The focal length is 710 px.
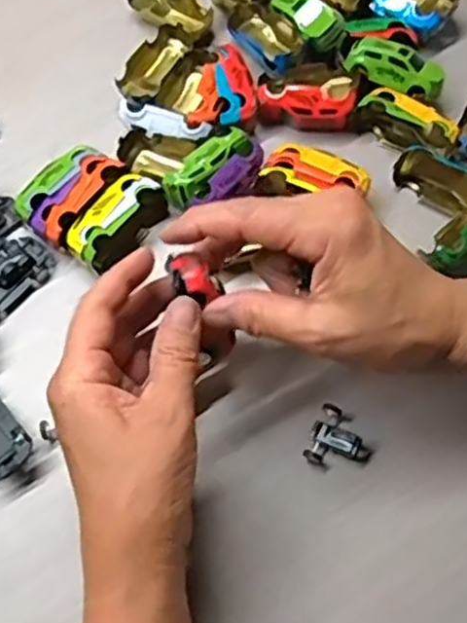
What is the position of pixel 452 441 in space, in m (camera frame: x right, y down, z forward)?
(0.119, 0.070, 0.387)

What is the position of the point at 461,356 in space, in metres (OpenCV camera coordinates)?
(0.103, 0.020, 0.323)

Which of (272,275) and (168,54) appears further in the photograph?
(168,54)

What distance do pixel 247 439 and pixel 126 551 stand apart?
11.3 cm

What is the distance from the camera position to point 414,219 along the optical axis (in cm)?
44.5

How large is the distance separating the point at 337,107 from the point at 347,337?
197mm

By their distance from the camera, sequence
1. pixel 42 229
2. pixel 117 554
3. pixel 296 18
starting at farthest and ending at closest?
pixel 296 18
pixel 42 229
pixel 117 554

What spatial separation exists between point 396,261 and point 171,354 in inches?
4.28

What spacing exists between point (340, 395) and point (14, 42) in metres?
0.345

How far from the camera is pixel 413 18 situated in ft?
1.562

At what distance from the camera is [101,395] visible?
1.033ft

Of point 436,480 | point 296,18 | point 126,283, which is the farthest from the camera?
point 296,18

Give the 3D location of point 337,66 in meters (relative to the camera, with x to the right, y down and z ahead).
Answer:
(0.069, -0.163, 0.473)

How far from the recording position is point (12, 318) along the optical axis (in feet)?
1.417

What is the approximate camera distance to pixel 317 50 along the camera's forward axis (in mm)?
473

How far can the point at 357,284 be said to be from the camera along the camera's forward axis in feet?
1.014

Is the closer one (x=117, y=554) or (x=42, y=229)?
(x=117, y=554)

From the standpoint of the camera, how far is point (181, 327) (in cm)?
32.7

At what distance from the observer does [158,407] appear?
1.007ft

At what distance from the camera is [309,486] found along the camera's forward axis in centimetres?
38.4

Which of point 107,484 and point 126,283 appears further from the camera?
point 126,283

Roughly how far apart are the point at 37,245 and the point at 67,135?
3.41 inches

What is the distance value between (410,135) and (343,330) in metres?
0.209
